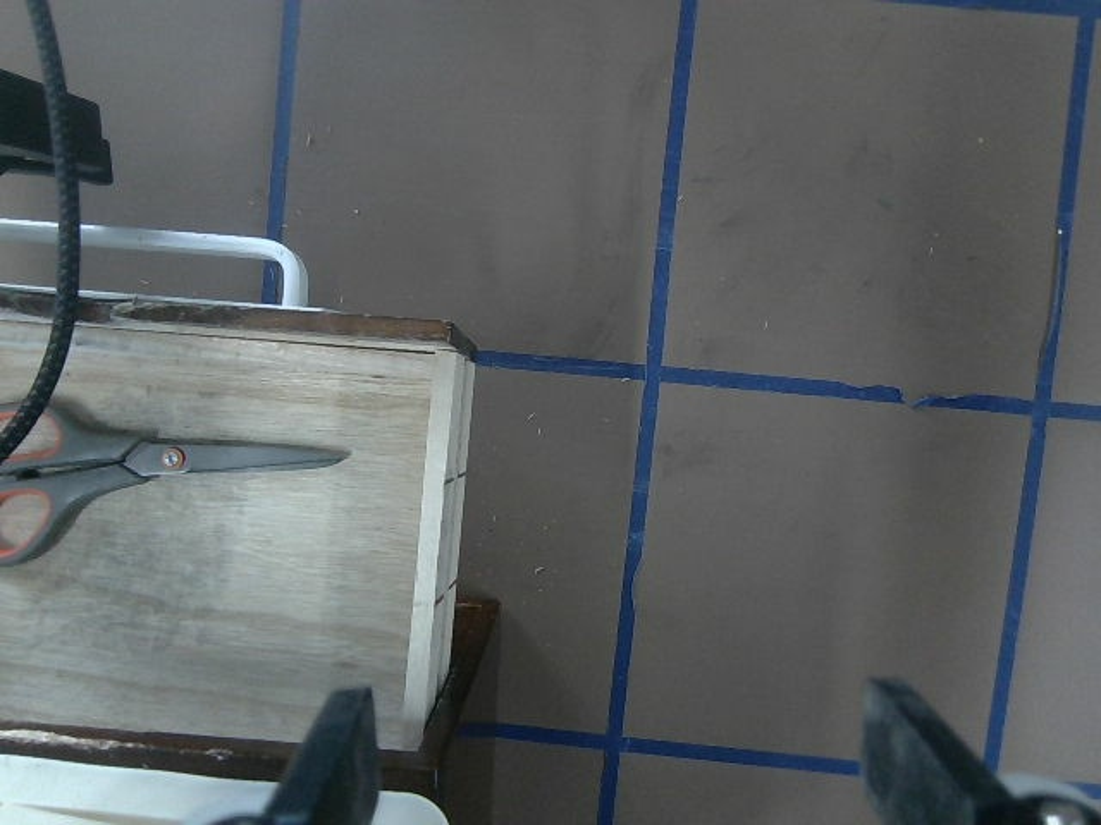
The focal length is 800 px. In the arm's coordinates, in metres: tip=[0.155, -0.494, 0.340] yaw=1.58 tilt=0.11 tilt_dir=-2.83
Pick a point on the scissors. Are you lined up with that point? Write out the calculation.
Scissors: pixel (71, 463)
Where the gripper would land: (597, 506)
Offset right in the image ≈ -0.256 m
Offset up in the image ≈ 0.040 m
Image right, in the arm's axes = (cos(yaw), sin(yaw)) = (cos(1.58), sin(1.58)) = (-0.009, 1.000)
Image up, in the arm's axes = (-sin(yaw), cos(yaw)) = (-1.000, -0.009)
Move = offset right × image right + offset up × image up = -0.256 × (-0.009, 1.000) + 0.040 × (-1.000, -0.009) = (-0.038, -0.256) m
Goal = tip + move = (0.155, -0.494) + (-0.038, -0.256) = (0.117, -0.750) m
Distance to move = √((-0.038)² + (-0.256)²) = 0.259 m
Lined up (within 0.02 m)? 0.259 ≥ 0.02, so no
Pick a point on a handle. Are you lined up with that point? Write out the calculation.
Handle: pixel (40, 507)
Where the gripper would land: (597, 506)
Offset right in the image ≈ -0.275 m
Offset up in the image ≈ 0.019 m
Image right, in the arm's axes = (cos(yaw), sin(yaw)) = (cos(1.58), sin(1.58)) = (-0.009, 1.000)
Image up, in the arm's axes = (-sin(yaw), cos(yaw)) = (-1.000, -0.009)
Move = offset right × image right + offset up × image up = -0.275 × (-0.009, 1.000) + 0.019 × (-1.000, -0.009) = (-0.017, -0.275) m
Goal = tip + move = (0.155, -0.494) + (-0.017, -0.275) = (0.138, -0.769) m
Distance to move = √((-0.017)² + (-0.275)²) = 0.276 m
Lined up (within 0.02 m)? 0.276 ≥ 0.02, so no
